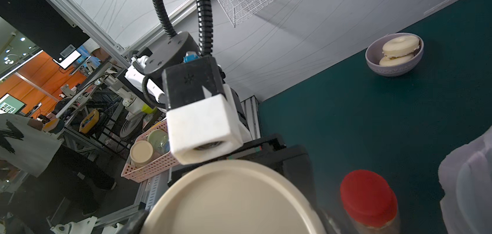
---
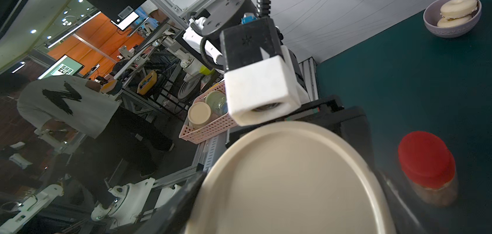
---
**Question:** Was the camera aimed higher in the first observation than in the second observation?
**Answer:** Yes

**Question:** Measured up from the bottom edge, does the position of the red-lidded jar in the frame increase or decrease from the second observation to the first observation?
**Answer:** Decrease

